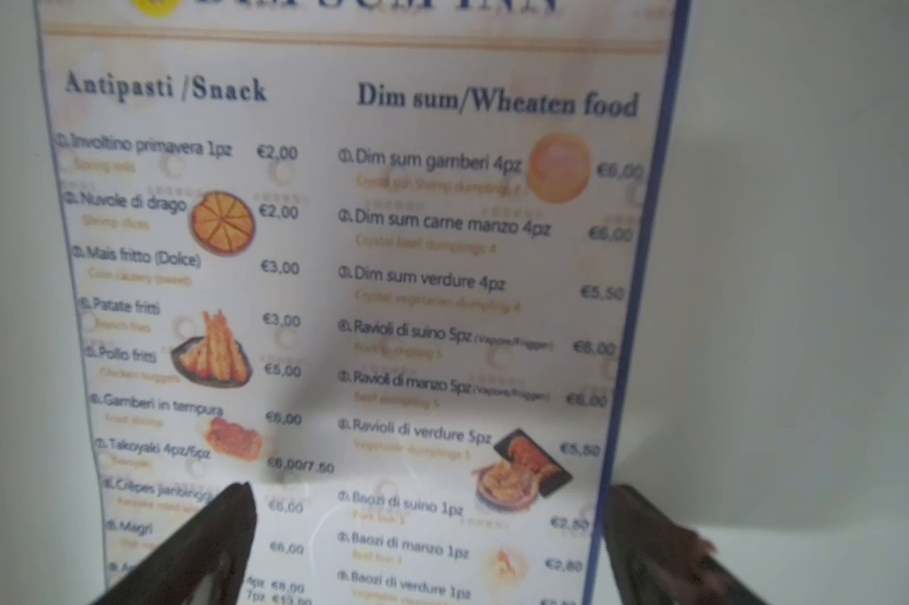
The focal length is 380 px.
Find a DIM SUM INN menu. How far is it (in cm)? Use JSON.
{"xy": [361, 139], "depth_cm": 8.1}
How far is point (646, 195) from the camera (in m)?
0.077
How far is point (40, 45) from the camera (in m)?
0.084
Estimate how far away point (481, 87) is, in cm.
7.6
